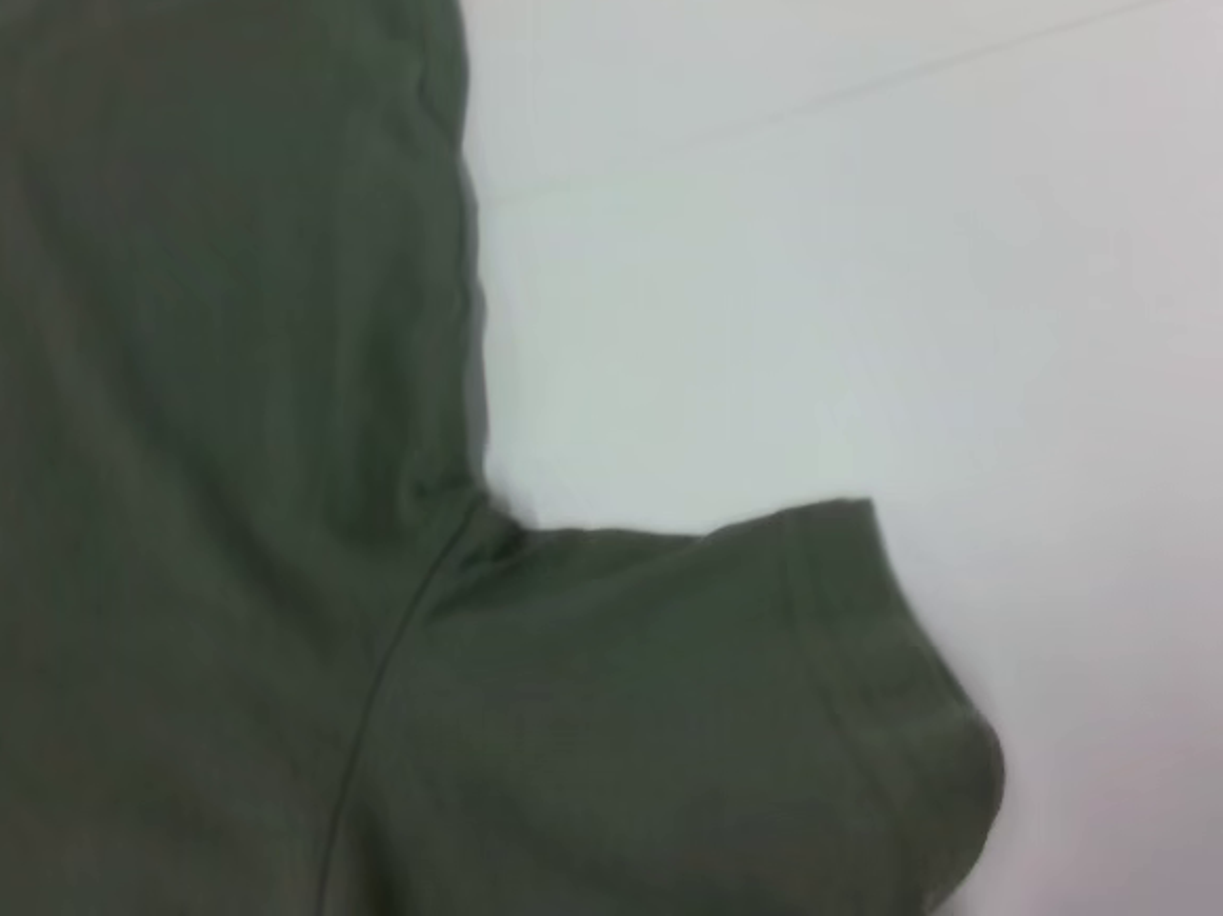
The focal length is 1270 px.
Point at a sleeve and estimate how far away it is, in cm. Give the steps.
Pixel: (630, 725)
Endpoints: (377, 708), (973, 708)
Span in pixels = 973 - 377 = 596 px
Real span ~ 12.9 cm
Depth = focal length * real span / span in pixels = 1270 * 12.9 / 596 = 27.5 cm
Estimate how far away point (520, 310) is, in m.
0.339
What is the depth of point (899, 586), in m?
0.277
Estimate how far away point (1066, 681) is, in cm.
25.6
